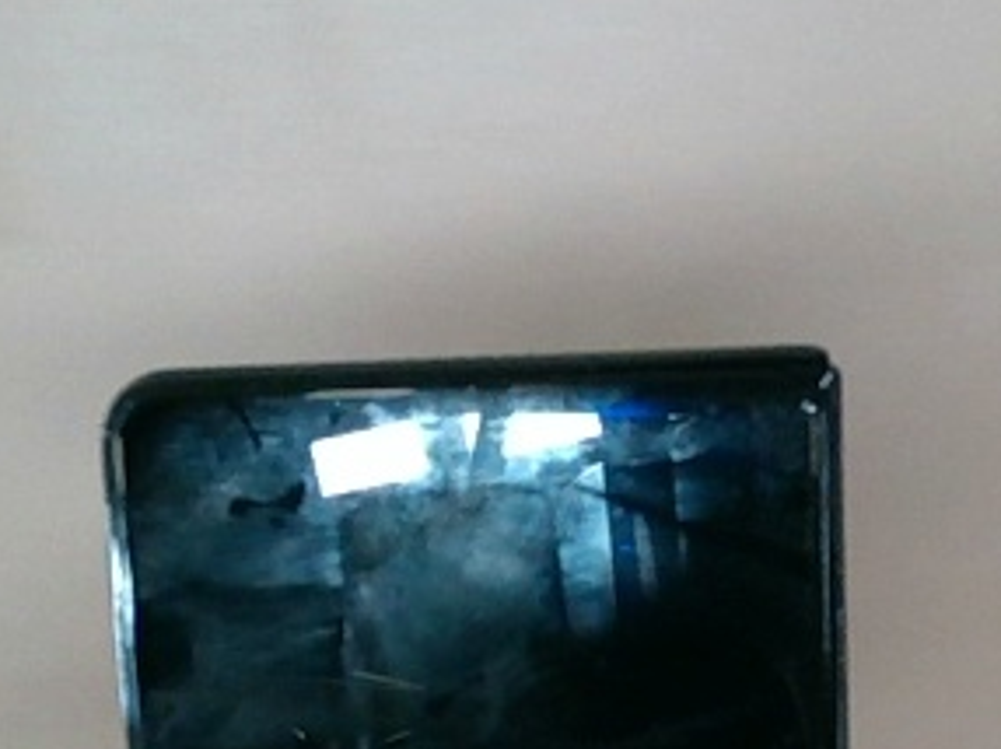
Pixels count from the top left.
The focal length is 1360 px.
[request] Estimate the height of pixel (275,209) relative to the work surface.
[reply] It's 0.0 centimetres up.
